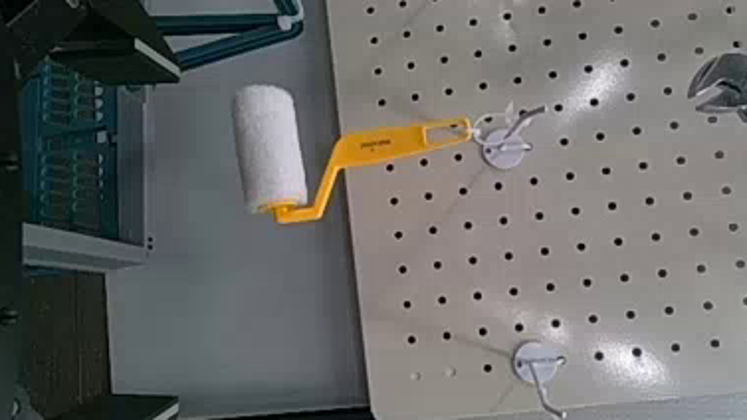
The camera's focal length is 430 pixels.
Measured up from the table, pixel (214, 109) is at 0.000 metres.
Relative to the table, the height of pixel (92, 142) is 0.136 metres.
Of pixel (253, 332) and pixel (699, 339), pixel (253, 332) is lower.
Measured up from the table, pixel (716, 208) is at 0.029 metres.
